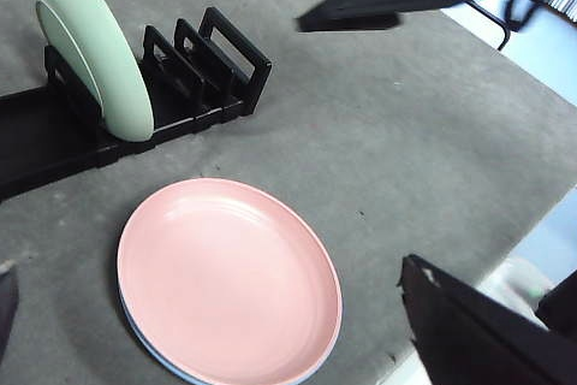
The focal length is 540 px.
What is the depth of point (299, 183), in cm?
61.1
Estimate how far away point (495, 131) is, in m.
0.774
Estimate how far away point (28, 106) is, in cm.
58.0
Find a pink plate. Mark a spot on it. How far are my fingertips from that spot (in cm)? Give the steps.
Where the fingertips would meet: at (215, 274), depth ≈ 12.3 cm
Pink plate: at (230, 286), depth ≈ 48.9 cm
Forward = object depth - fingertip depth = 48.9 - 12.3 = 36.6 cm
Right of the fingertips ≈ 1.6 cm
Down from the fingertips ≈ 9.9 cm
Straight-line distance = sqrt(forward^2 + right^2 + down^2) = sqrt(36.6^2 + 1.6^2 + 9.9^2) = 37.9 cm
